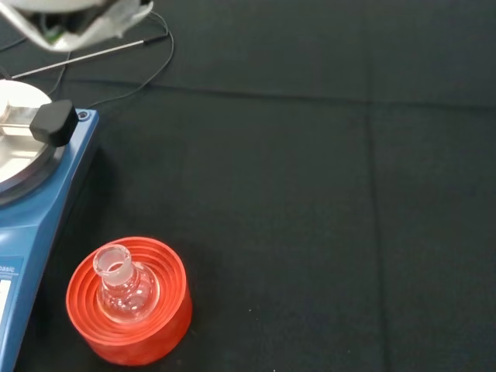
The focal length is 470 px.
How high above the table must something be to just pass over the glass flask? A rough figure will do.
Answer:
About 4 in.
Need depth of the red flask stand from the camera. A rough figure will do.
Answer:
About 14 in.
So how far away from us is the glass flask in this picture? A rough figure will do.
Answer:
About 14 in.
